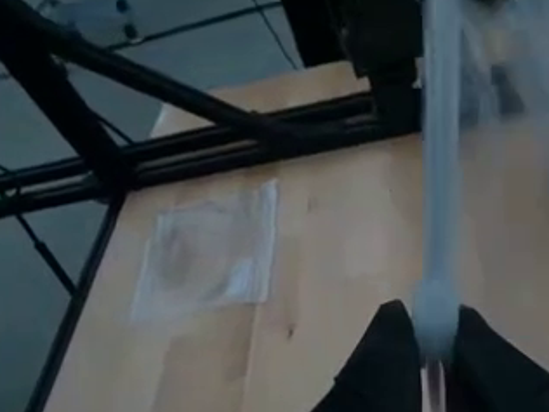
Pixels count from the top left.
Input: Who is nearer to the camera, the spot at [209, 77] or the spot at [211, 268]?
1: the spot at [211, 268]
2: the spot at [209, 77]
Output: 1
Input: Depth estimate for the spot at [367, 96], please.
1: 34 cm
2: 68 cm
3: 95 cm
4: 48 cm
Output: 2
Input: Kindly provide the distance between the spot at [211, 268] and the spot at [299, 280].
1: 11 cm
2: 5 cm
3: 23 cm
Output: 1
